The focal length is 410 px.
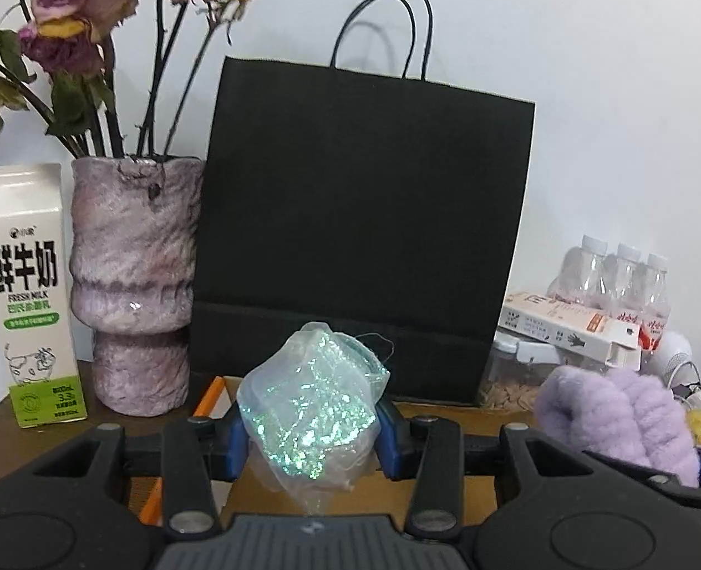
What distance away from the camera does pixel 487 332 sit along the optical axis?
33.4 centimetres

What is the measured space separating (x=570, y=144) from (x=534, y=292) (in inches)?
7.10

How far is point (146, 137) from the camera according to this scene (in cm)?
27.3

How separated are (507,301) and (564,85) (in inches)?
10.45

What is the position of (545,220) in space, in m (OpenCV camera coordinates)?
(0.226, -0.075, 0.436)

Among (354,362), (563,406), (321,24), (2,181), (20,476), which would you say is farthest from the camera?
(321,24)

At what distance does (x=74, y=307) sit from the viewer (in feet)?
0.981

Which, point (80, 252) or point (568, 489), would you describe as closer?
point (568, 489)

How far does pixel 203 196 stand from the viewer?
11.83 inches

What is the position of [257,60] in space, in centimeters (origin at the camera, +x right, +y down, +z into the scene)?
(-6.8, -17.4, 28.1)

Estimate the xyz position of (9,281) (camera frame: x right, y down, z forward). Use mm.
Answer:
(-268, -5, 246)

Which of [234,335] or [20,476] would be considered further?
[234,335]

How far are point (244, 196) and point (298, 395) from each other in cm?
21.7

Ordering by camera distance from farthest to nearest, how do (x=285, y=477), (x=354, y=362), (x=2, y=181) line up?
(x=2, y=181), (x=354, y=362), (x=285, y=477)

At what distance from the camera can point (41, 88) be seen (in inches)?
10.45

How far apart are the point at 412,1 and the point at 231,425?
1.436 ft

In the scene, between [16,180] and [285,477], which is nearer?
[285,477]

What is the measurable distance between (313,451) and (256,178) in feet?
0.775

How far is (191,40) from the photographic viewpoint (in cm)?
35.7

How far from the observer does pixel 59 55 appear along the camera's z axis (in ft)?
0.605

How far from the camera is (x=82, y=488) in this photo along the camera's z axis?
5.7 cm

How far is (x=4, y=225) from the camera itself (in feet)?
0.767

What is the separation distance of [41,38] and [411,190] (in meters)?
0.283
